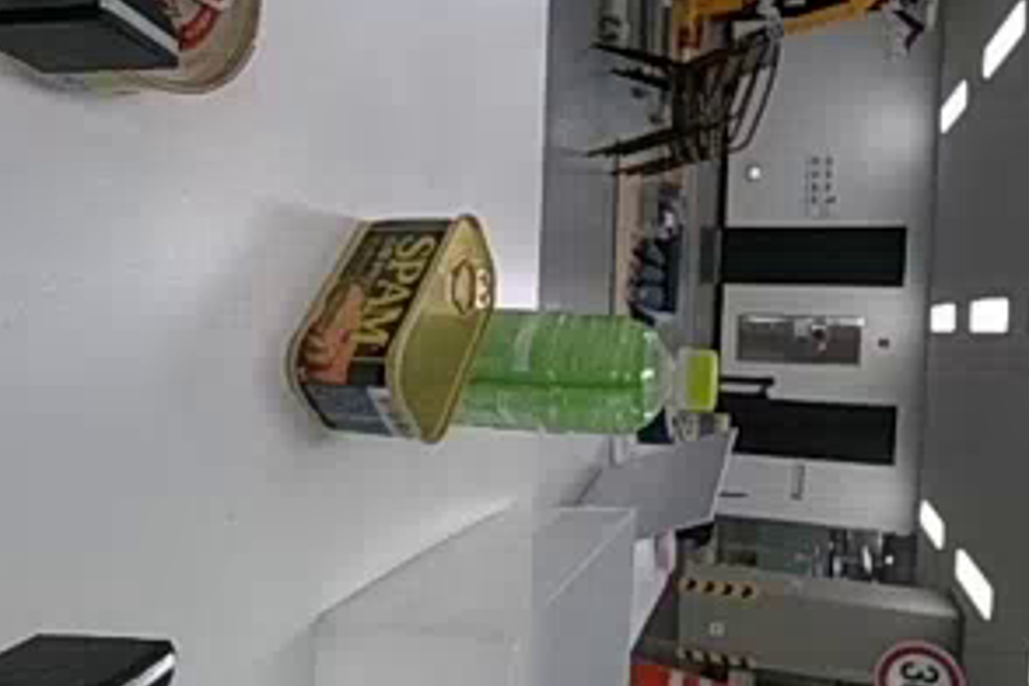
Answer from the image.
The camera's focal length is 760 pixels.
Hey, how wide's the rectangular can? Something like 0.074 m.
